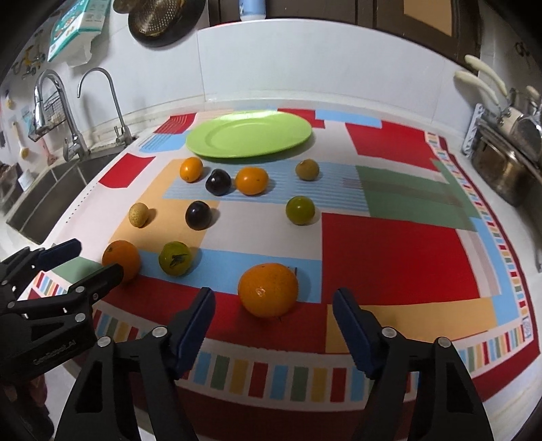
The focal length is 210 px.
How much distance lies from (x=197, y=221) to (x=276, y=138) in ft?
0.702

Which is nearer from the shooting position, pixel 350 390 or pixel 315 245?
pixel 350 390

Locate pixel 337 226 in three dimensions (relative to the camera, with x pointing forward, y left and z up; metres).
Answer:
(0.200, -0.063, 0.007)

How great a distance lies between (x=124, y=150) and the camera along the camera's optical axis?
1.264 feet

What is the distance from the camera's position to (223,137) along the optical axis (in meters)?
0.339

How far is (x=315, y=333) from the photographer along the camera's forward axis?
0.439 feet

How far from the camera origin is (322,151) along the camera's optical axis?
0.304 m

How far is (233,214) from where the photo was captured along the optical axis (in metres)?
0.213

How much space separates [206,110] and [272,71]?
189 millimetres

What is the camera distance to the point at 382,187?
0.800 ft

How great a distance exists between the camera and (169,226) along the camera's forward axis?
206 millimetres

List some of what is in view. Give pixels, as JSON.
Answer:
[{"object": "pot", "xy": [501, 169]}, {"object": "bottle", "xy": [252, 8]}]

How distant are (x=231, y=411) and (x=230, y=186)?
0.217m

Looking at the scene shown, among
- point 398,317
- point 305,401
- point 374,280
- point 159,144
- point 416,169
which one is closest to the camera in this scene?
point 305,401

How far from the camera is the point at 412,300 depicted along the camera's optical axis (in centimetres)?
14.3

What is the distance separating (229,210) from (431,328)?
8.92 inches

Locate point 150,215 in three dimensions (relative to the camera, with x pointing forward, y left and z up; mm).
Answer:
(218, 148, 22)

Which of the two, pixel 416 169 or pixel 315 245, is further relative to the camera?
pixel 416 169
